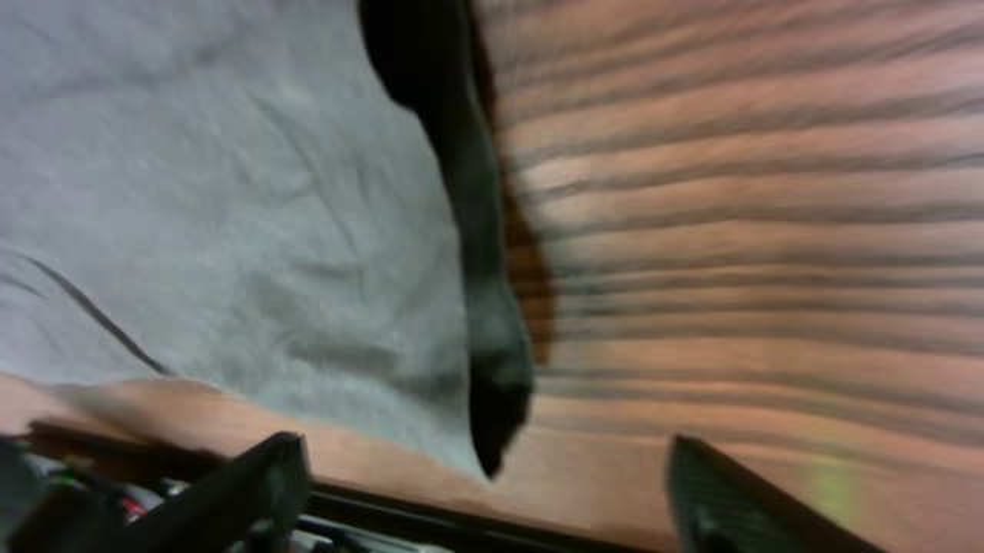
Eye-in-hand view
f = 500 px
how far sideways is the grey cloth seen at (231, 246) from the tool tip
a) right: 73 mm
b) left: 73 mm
b
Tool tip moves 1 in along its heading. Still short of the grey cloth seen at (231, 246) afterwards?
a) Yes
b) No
a
